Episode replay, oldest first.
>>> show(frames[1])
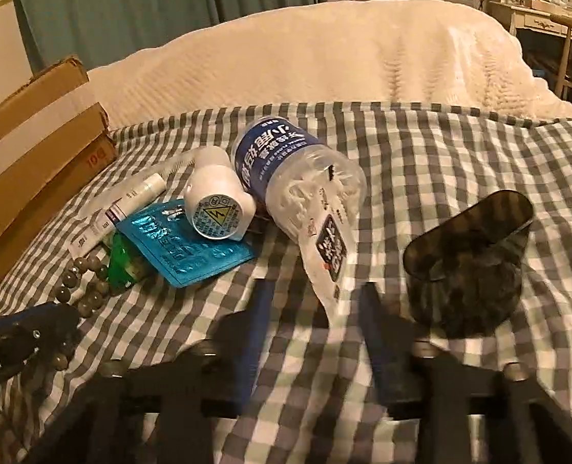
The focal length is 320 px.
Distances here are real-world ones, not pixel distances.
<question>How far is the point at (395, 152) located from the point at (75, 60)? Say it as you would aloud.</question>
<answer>thirty-six centimetres</answer>
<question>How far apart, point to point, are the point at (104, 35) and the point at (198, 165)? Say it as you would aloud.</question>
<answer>one hundred fifty-one centimetres</answer>
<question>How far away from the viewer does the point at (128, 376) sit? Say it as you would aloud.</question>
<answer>seven centimetres</answer>
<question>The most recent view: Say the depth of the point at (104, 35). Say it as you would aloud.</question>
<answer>one hundred thirteen centimetres</answer>
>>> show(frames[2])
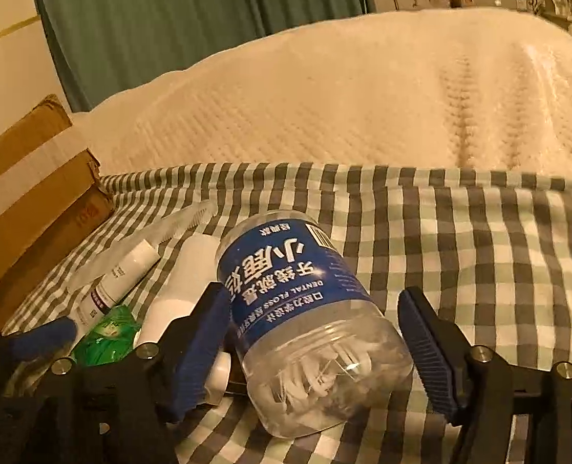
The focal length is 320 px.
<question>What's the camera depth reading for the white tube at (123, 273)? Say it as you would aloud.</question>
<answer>twenty-one centimetres</answer>
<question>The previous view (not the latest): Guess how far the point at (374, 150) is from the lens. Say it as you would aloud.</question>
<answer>twenty-four centimetres</answer>
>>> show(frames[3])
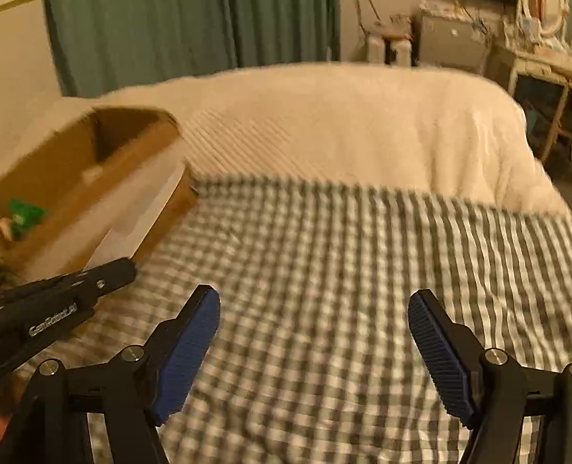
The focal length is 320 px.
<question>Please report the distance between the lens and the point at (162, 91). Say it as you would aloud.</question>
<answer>sixty-nine centimetres</answer>
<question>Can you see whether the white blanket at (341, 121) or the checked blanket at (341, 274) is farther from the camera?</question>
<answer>the white blanket</answer>
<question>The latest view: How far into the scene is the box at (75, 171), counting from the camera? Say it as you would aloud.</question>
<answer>forty-four centimetres</answer>
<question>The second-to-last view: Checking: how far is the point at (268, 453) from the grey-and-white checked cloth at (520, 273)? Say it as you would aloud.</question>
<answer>thirteen centimetres</answer>
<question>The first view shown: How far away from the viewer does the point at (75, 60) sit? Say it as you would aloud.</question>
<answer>twenty-six centimetres</answer>
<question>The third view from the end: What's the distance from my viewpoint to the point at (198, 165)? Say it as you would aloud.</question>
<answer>twenty-four centimetres</answer>
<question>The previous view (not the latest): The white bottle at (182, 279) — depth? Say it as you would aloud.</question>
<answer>fifteen centimetres</answer>
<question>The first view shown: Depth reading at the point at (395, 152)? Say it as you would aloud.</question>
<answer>twenty-three centimetres</answer>
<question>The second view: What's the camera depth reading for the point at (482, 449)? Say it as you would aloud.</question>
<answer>four centimetres</answer>
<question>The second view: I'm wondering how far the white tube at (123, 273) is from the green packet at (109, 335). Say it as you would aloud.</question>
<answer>six centimetres</answer>
